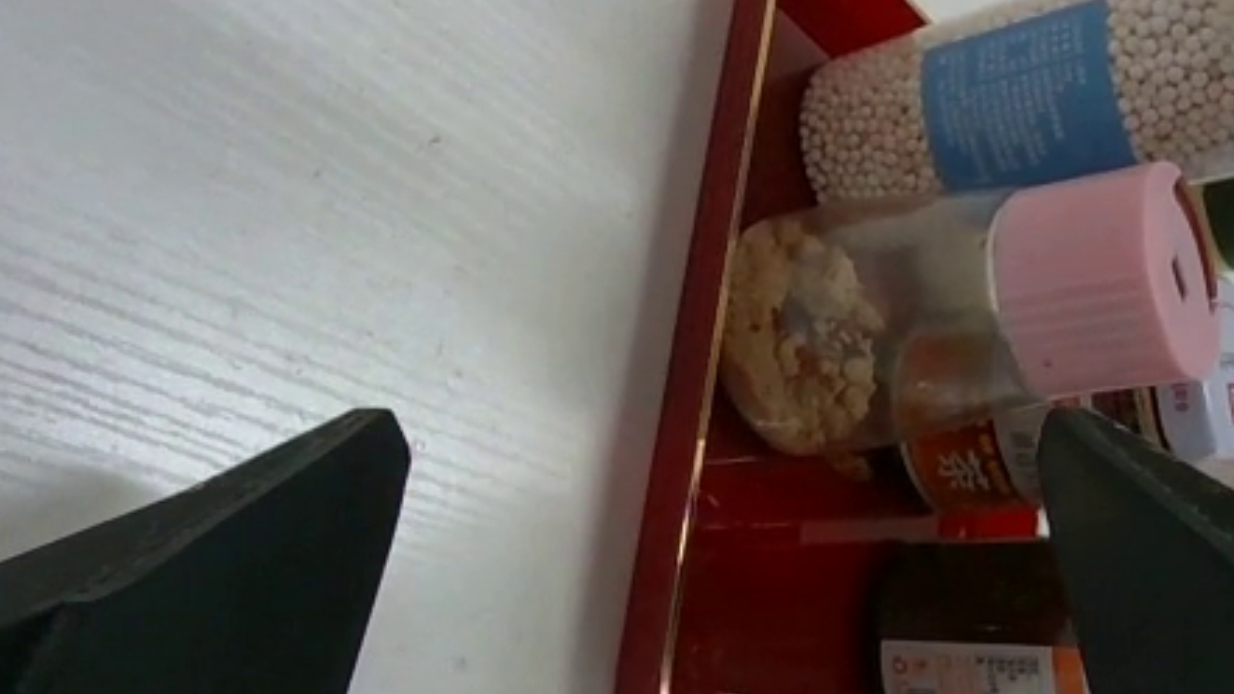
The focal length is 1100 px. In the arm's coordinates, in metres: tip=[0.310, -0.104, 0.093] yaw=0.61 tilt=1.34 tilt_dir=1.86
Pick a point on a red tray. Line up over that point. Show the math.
Red tray: pixel (675, 605)
Spot straight below the gripper: (379, 486)
Gap right in the image ≈ 0.057 m
Gap up in the image ≈ -0.019 m
Image right, in the arm's axes = (cos(yaw), sin(yaw)) = (cos(0.61), sin(0.61)) = (0.820, 0.573)
Image up, in the arm's axes = (-sin(yaw), cos(yaw)) = (-0.573, 0.820)
Move = gap right * image right + gap up * image up = 0.057 * (0.820, 0.573) + (-0.019) * (-0.573, 0.820) = (0.058, 0.017) m
Goal = tip + move = (0.310, -0.104) + (0.058, 0.017) = (0.368, -0.087) m
Distance to move = sqrt(0.058^2 + 0.017^2) = 0.060 m
Lined up to begin with (within 0.02 m)? 0.060 >= 0.02, so no
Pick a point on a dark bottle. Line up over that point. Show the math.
Dark bottle: pixel (994, 675)
Spot straight below the gripper: (379, 486)
Gap right in the image ≈ 0.151 m
Gap up in the image ≈ -0.036 m
Image right, in the arm's axes = (cos(yaw), sin(yaw)) = (cos(0.61), sin(0.61)) = (0.820, 0.573)
Image up, in the arm's axes = (-sin(yaw), cos(yaw)) = (-0.573, 0.820)
Move = gap right * image right + gap up * image up = 0.151 * (0.820, 0.573) + (-0.036) * (-0.573, 0.820) = (0.144, 0.057) m
Goal = tip + move = (0.310, -0.104) + (0.144, 0.057) = (0.454, -0.047) m
Distance to move = sqrt(0.144^2 + 0.057^2) = 0.155 m
Lined up to begin with (within 0.02 m)? 0.155 >= 0.02, so no
